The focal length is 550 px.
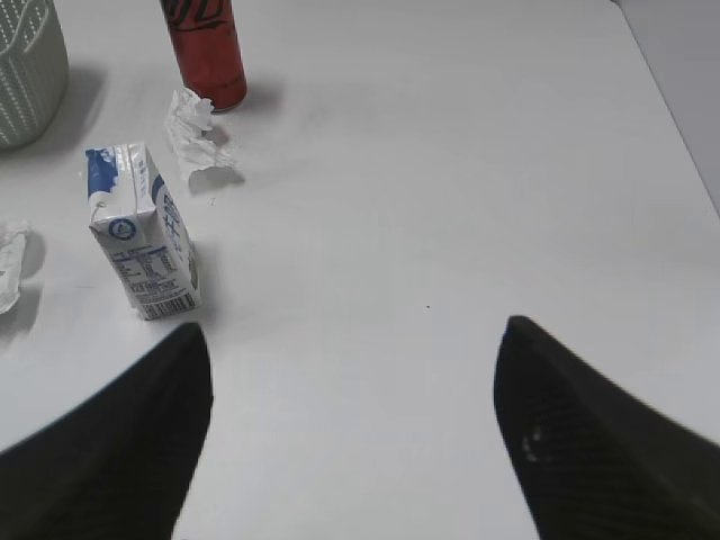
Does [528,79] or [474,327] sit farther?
[528,79]

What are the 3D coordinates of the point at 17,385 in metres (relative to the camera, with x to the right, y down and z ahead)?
(-0.214, 0.084, 0.345)

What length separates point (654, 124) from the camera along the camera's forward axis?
1.605ft

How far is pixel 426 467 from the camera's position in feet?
1.03

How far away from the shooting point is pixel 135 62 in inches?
21.96

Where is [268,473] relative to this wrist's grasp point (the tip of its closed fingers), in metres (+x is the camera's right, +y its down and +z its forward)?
(-0.052, 0.100, 0.191)

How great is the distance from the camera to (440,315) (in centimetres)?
37.3

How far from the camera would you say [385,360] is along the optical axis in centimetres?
35.3

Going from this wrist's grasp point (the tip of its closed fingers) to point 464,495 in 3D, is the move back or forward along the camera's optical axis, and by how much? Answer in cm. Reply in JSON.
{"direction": "forward", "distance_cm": 18.2}

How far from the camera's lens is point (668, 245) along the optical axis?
407mm

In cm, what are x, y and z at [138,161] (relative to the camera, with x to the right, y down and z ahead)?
(-13.3, -5.3, 33.0)

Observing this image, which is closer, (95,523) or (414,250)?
(95,523)

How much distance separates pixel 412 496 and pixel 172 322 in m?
0.19

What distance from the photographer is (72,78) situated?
1.778 ft

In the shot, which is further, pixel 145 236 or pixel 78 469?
pixel 145 236

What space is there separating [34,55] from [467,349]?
0.40m

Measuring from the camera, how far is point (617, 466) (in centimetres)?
7.3

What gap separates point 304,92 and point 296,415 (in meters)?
0.32

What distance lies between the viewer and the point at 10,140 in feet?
1.51

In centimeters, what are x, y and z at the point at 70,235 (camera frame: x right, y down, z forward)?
(-22.0, -1.1, 41.9)

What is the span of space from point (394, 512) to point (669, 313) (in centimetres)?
22.5

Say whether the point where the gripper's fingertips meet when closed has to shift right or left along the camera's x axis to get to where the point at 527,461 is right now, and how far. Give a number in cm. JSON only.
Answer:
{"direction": "right", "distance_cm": 3.2}

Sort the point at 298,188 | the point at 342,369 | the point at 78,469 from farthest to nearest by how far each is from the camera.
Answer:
the point at 298,188, the point at 342,369, the point at 78,469

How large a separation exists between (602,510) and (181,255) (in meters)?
0.31

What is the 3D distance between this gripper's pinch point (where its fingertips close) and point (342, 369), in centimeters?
23.4

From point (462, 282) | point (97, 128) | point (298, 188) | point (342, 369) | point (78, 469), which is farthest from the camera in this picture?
point (97, 128)

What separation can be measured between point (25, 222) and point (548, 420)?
0.41 m
